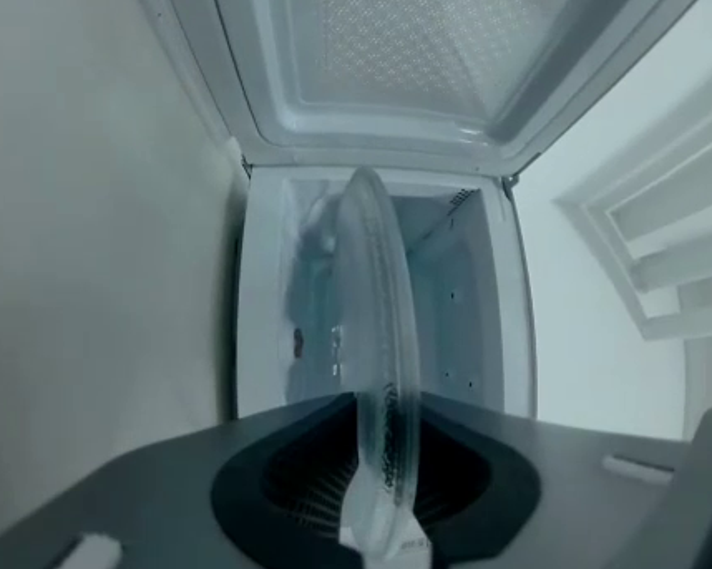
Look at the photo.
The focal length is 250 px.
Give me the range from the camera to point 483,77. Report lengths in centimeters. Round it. Approximately 11 centimeters.
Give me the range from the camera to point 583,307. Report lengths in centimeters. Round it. Approximately 62 centimeters.
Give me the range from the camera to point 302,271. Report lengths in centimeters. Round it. Approximately 36 centimeters.
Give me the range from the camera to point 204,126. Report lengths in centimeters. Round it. Approximately 14 centimeters.
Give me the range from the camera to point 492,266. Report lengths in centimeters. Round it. Approximately 19 centimeters.
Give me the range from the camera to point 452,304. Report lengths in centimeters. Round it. Approximately 31 centimeters.
